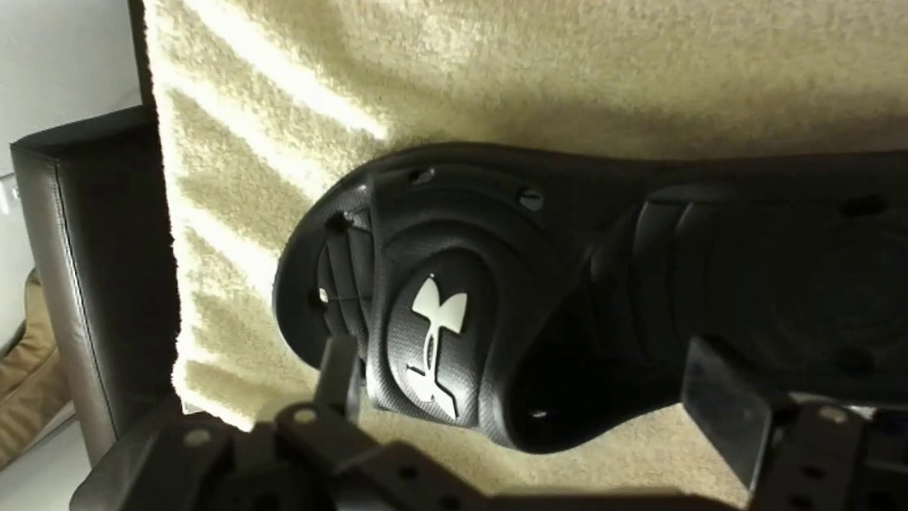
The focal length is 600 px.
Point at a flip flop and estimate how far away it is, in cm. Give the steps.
Location: (522, 273)
Endpoints: (602, 431), (607, 159)
Size in pixels = √((607 - 602)² + (431 - 159)²) = 272 px
Physical size ≈ 10.0 cm
Depth = focal length × physical size / size in pixels = 600 × 10.0 / 272 = 22.1 cm
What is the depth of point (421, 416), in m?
0.257
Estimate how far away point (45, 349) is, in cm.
124.2
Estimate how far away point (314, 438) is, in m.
0.109
